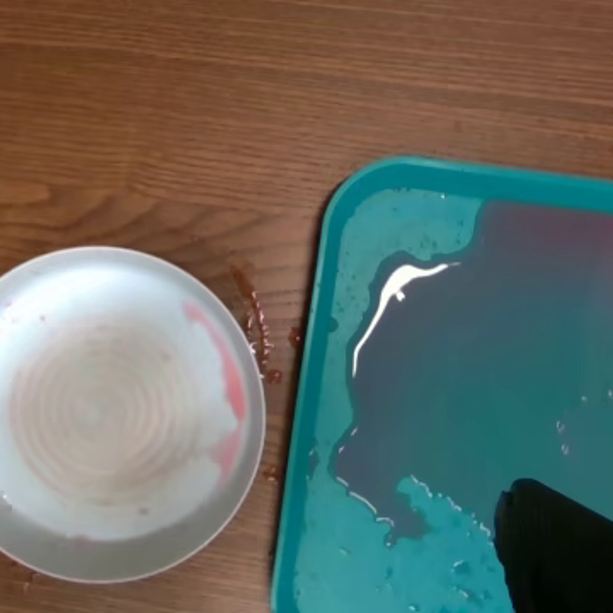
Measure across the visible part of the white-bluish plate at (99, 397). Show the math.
Actual size ≈ 18.7 cm
Opposite edges: (24, 264), (174, 564)
Size in pixels = √((174 − 24)² + (564 − 264)²) = 335 px
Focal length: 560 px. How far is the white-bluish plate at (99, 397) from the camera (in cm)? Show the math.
Depth = focal length × actual size / size in pixels = 560 × 18.7 / 335 = 31.3 cm
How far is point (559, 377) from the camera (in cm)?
32.3
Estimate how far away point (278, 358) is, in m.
0.332
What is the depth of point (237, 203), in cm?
33.6
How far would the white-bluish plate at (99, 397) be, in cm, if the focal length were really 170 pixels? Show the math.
Depth = focal length × actual size / size in pixels = 170 × 18.7 / 335 = 9.5 cm
